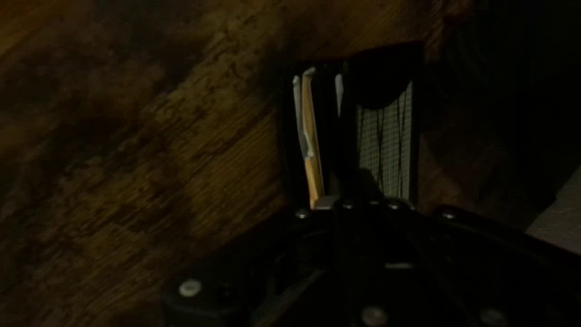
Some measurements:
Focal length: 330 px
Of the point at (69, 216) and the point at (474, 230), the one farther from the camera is the point at (69, 216).
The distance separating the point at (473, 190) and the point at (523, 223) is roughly 8.8 cm.
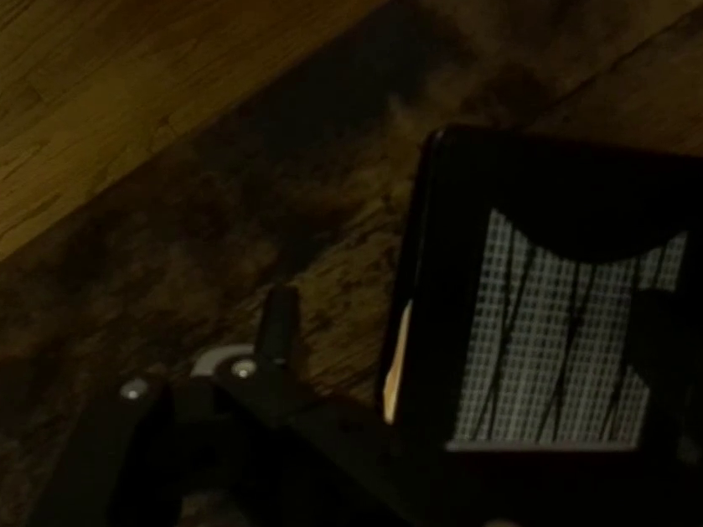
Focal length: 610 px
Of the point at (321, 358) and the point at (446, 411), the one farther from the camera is the point at (321, 358).
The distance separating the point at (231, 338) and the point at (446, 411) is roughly 6.9 cm.
